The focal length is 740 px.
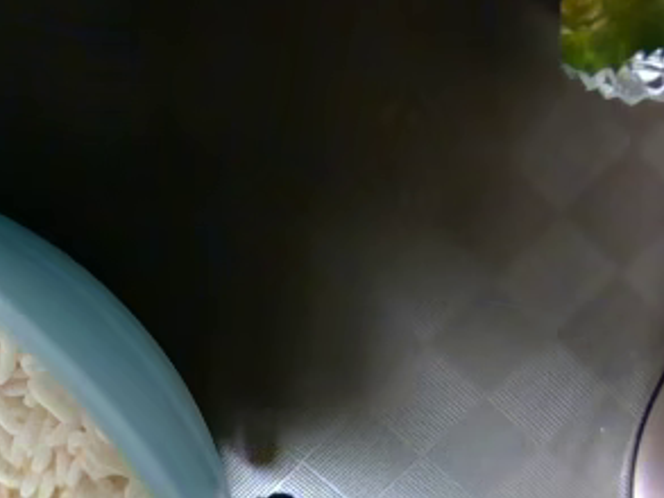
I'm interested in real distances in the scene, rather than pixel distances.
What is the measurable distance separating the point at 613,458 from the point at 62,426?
0.259 feet

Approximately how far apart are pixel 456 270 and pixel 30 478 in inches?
2.36

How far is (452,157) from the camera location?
9.7 centimetres

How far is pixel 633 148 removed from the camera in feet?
0.332

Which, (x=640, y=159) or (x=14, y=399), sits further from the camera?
(x=640, y=159)

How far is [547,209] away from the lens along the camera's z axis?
10.1 centimetres

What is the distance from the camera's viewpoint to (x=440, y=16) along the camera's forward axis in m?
0.093

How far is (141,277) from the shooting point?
3.72 inches

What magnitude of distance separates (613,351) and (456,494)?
1.18 inches

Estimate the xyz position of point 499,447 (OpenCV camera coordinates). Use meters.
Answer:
(0.024, 0.029, 0.109)

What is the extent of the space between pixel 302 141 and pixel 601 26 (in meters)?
0.036

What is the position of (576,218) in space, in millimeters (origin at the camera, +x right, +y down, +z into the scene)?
(32, -4, 102)

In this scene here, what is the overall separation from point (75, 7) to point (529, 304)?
7.0 cm

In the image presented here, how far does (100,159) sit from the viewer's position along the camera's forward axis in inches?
3.55

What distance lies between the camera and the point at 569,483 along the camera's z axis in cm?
11.2

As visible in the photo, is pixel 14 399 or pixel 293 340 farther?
pixel 293 340

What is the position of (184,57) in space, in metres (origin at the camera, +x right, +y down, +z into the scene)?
(-0.018, -0.023, 0.089)

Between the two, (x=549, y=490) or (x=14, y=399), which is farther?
(x=549, y=490)

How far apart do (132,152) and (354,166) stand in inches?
1.11

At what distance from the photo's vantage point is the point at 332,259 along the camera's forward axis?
0.322 feet

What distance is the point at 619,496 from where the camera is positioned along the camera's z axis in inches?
4.50
